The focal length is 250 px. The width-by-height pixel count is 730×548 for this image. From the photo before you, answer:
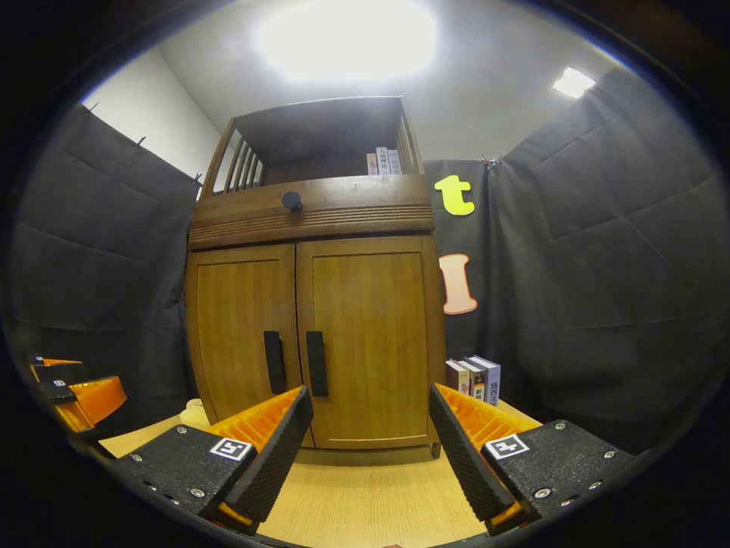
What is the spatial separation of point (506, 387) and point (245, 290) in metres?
0.992

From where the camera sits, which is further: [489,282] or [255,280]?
[489,282]

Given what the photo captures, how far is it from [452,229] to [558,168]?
0.678 meters

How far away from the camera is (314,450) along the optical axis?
0.433m

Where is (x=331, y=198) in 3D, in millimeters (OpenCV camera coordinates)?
(-68, -175, 473)

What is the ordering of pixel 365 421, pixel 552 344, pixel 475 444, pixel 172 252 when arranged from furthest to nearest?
pixel 172 252, pixel 552 344, pixel 365 421, pixel 475 444

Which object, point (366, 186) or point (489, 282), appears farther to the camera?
point (489, 282)

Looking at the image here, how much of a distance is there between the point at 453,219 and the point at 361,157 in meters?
0.610

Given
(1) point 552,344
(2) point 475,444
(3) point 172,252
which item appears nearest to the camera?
(2) point 475,444

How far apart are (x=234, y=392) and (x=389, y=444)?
14.25 inches

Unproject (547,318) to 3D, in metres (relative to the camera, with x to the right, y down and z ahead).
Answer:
(0.615, 0.166, 0.639)

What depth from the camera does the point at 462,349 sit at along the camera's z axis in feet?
3.683

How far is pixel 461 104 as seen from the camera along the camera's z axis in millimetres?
1351

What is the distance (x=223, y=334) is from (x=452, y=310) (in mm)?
1001

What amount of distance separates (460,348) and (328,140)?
1.228 meters

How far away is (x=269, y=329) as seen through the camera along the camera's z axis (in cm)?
43.8

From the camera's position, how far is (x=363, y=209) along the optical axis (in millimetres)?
465

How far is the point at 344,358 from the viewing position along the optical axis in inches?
16.82

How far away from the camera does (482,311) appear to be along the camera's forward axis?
1027 mm

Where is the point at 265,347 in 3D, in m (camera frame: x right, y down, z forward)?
(-0.189, 0.156, 0.415)

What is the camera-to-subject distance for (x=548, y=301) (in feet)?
2.123

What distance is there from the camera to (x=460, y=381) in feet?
1.640

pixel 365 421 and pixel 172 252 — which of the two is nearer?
pixel 365 421
